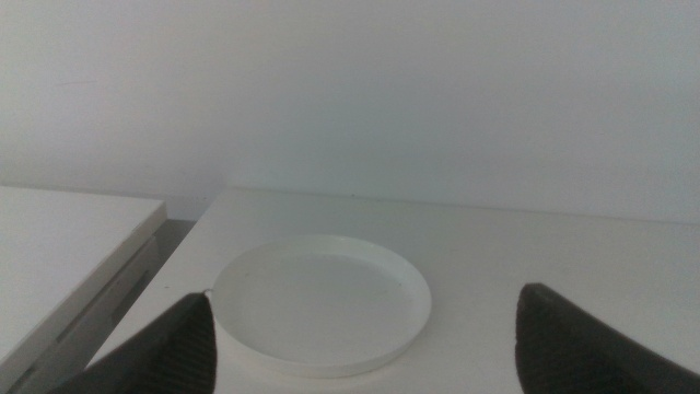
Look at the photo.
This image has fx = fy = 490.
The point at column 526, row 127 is 4.3 inches above the table.
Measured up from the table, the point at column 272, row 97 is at 4.9 inches.
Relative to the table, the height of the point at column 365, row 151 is 2.5 inches.
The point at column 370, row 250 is 0.7 inches above the table.
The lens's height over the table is 10.4 inches.
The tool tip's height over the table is 7.4 inches.
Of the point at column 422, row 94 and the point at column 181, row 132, the point at column 181, row 132 is lower.
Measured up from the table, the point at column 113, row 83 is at 5.0 inches.
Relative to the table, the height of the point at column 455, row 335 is 0.0 inches.
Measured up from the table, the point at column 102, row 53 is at 6.4 inches.
